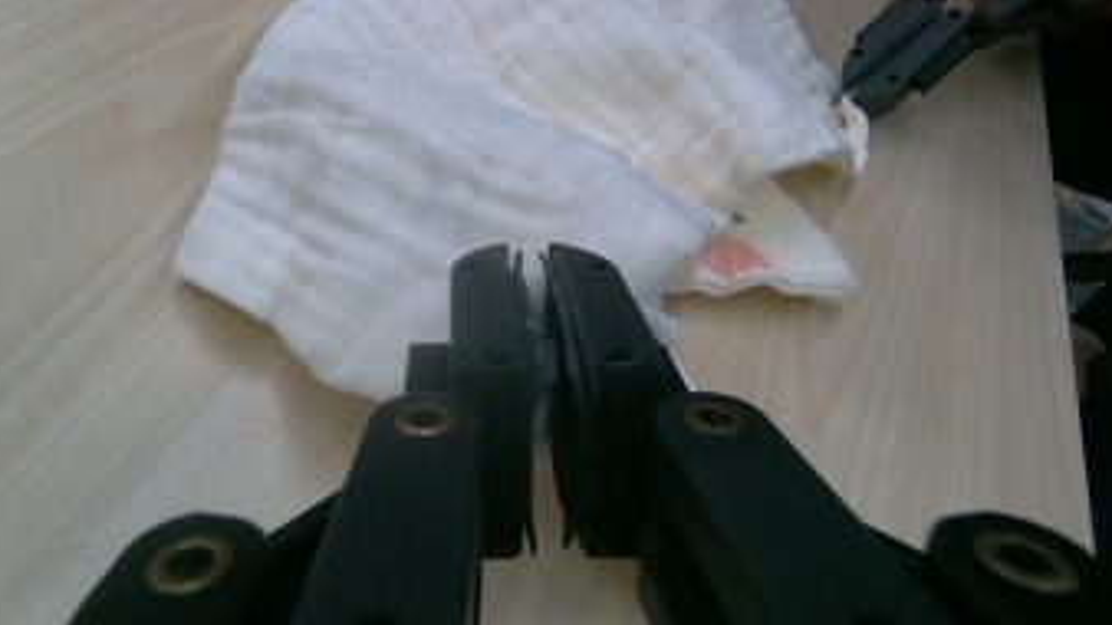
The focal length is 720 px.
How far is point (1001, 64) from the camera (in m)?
0.31
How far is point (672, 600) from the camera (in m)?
0.07
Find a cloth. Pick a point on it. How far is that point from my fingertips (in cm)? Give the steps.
Where the fingertips would meet: pixel (521, 307), depth ≈ 11.4 cm
Cloth: pixel (511, 67), depth ≈ 18.6 cm
Ahead = object depth - fingertip depth = 18.6 - 11.4 = 7.2 cm
Right of the fingertips ≈ 0.4 cm
Down from the fingertips ≈ -5.8 cm
Straight-line distance = √(ahead² + right² + down²) = √(7.2² + 0.4² + (-5.8)²) = 9.3 cm
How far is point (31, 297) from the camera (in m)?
0.15
